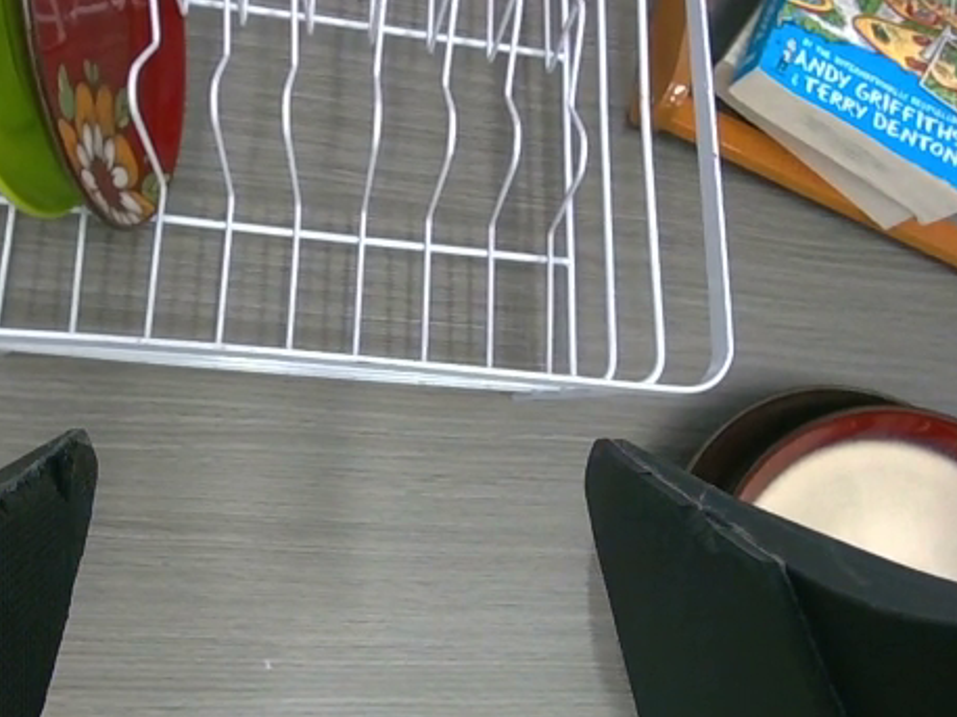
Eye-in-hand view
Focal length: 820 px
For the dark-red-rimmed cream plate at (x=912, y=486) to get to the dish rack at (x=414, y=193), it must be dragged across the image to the left.
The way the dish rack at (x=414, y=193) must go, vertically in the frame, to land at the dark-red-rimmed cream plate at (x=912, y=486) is down.
